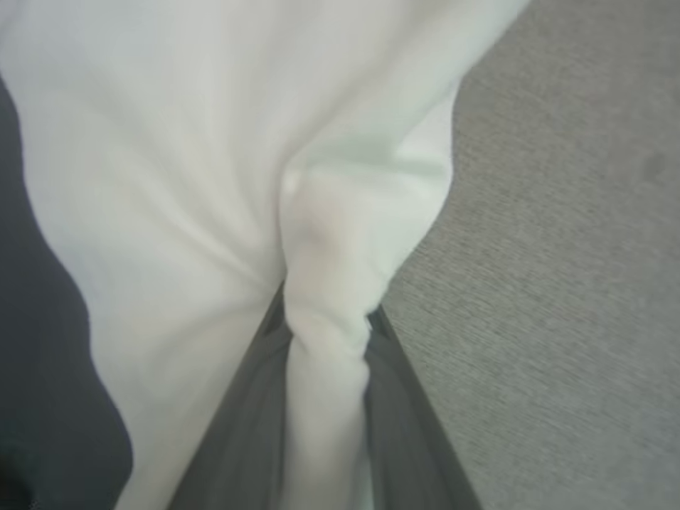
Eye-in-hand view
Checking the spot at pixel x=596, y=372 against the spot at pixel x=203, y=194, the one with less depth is the spot at pixel x=203, y=194.
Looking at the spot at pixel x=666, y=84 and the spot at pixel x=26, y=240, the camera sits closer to the spot at pixel x=26, y=240.
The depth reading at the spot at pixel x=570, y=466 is 144 mm.
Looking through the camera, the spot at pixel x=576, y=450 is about 143 mm away.
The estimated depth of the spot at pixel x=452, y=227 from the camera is 139 mm.
